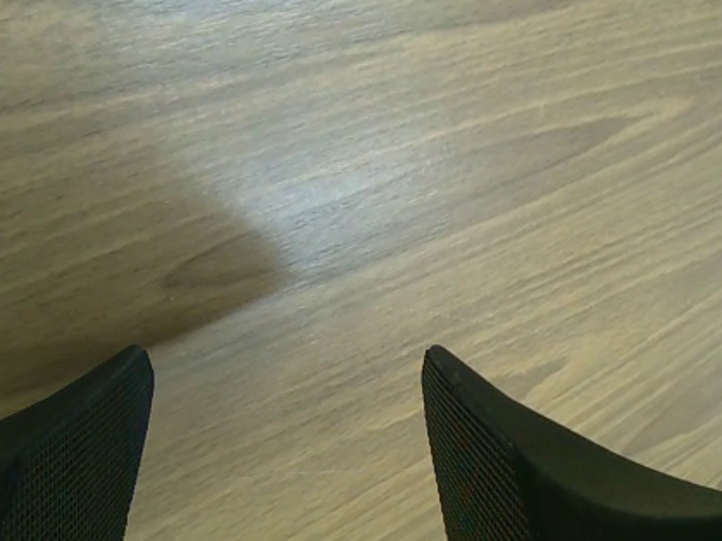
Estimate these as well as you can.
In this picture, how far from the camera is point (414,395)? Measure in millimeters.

209mm

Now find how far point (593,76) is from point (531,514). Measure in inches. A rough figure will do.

6in

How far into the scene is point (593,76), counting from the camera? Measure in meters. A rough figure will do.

0.21m

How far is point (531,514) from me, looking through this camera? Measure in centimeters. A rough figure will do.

8cm

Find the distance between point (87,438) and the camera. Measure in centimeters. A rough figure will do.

10cm

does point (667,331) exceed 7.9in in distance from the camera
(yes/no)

Yes

